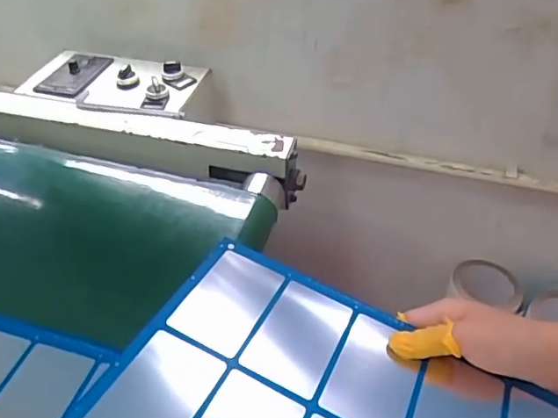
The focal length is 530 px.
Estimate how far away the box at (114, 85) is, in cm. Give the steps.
Edge pixels: (15, 90), (214, 111)
True size ≈ 26.3 cm
Apparent size = √((214 − 15)² + (111 − 90)²) = 200 px
Depth = focal length × true size ÷ apparent size = 530 × 26.3 ÷ 200 = 69.7 cm
